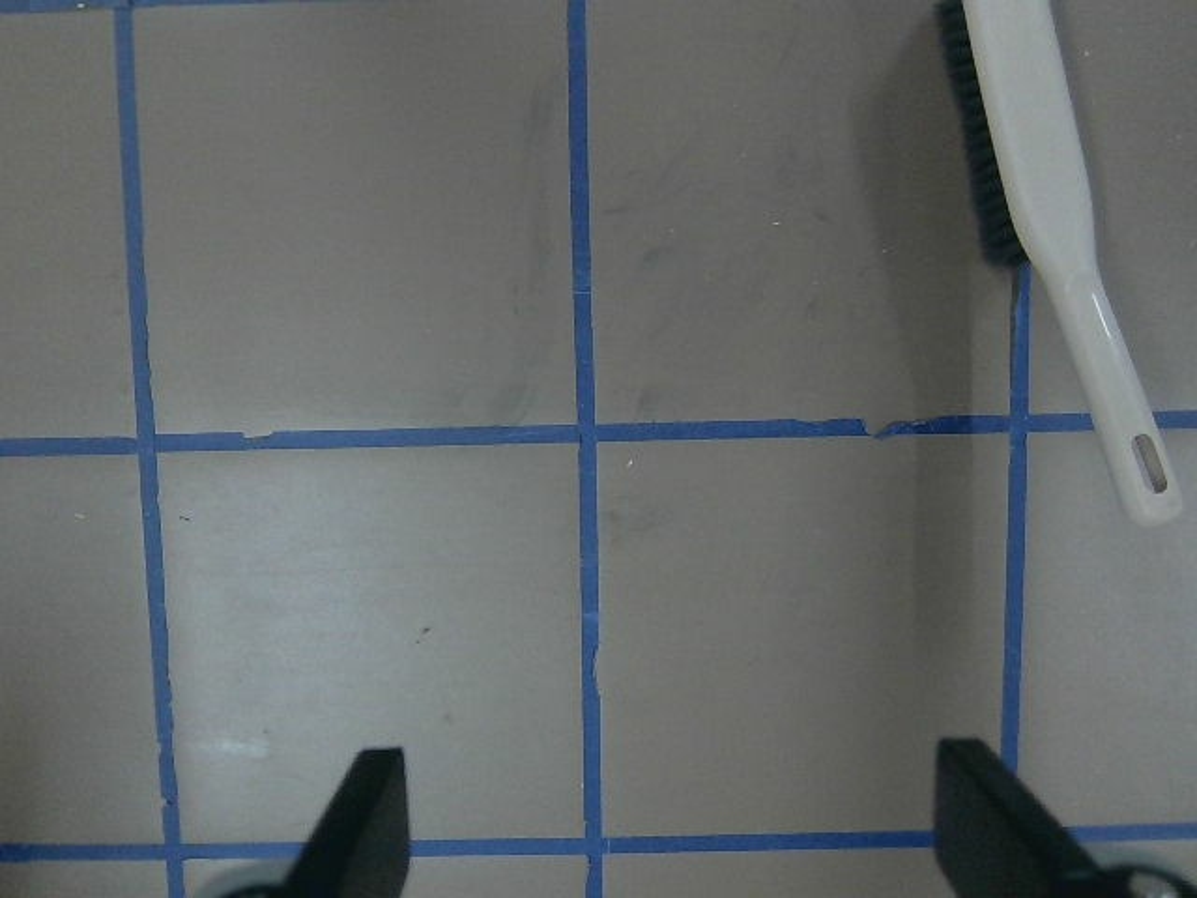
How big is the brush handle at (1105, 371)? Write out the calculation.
Real size ≈ 12.2 cm
Endpoints: (1071, 277), (1160, 523)
Size in pixels = √((1160 - 1071)² + (523 - 277)²) = 262 px
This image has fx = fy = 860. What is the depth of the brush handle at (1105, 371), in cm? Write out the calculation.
Depth = focal length × real size / size in pixels = 860 × 12.2 / 262 = 40.0 cm
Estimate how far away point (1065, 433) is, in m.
0.48
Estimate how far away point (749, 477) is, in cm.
48.2
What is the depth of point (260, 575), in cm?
48.8
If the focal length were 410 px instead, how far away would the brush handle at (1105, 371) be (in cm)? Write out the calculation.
Depth = focal length × real size / size in pixels = 410 × 12.2 / 262 = 19.1 cm
